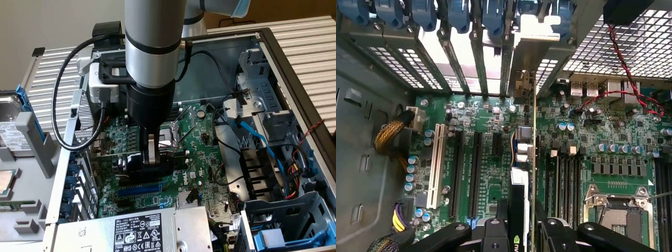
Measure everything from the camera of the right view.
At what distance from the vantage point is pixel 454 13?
11.7cm

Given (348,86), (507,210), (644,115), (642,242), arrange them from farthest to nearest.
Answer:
(644,115) → (642,242) → (348,86) → (507,210)

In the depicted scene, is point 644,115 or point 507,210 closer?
point 507,210

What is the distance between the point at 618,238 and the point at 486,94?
18.2 cm

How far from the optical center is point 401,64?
0.166 m

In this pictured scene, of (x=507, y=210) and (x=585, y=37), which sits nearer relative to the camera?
(x=507, y=210)

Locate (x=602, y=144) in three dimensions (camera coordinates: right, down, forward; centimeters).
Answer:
(11.3, 1.8, 23.3)

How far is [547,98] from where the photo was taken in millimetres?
240

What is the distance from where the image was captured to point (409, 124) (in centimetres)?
20.5

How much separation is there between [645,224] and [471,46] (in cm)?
25.0

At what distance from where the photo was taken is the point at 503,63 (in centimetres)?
15.9

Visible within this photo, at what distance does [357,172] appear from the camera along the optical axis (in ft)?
0.510

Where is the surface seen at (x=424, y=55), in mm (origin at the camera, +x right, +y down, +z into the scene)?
(-58, -54, 152)

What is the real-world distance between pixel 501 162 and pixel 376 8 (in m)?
0.168

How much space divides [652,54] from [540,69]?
0.095 metres

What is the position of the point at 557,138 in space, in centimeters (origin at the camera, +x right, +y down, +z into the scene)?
(6.0, 1.1, 23.3)

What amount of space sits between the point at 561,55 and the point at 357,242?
20.8cm

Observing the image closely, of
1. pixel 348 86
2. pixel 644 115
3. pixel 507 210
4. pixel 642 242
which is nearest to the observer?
pixel 507 210

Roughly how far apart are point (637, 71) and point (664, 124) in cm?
8.7

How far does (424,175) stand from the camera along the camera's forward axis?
220mm

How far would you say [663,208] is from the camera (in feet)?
0.730

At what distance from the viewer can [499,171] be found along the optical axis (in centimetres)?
22.5

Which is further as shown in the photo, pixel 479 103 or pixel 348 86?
pixel 479 103
